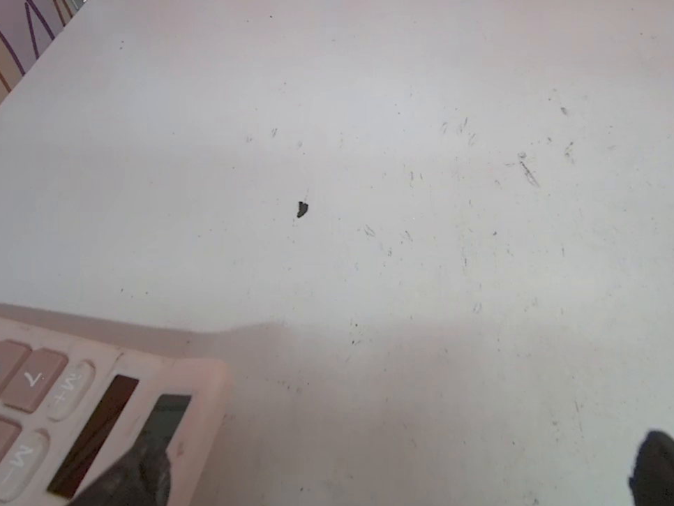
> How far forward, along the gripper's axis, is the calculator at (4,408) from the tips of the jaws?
4.8 cm
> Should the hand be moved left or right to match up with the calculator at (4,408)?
Left
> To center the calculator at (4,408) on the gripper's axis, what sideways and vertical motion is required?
12.7 cm to the left, 3.8 cm down
